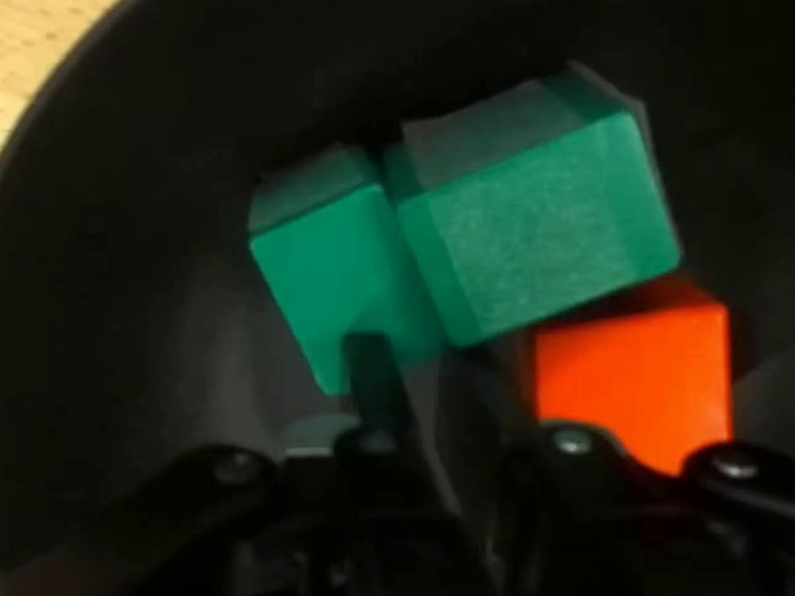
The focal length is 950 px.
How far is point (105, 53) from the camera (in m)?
0.139
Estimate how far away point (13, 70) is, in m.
0.207
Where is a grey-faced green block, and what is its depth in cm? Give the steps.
Pixel: (522, 176)
Edges: (408, 245), (650, 158)
Span in pixels = sqrt((650 - 408)^2 + (245 - 158)^2) = 257 px
True span: about 3.9 cm
Distance from the camera = focal length * true span / span in pixels = 950 * 3.9 / 257 = 14.4 cm
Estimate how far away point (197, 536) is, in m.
0.107
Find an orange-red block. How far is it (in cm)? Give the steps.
Pixel: (630, 363)
Edges: (535, 382), (728, 370)
Span in pixels = sqrt((728 - 535)^2 + (382 - 370)^2) = 193 px
True span: about 3.3 cm
Distance from the camera = focal length * true span / span in pixels = 950 * 3.3 / 193 = 16.2 cm
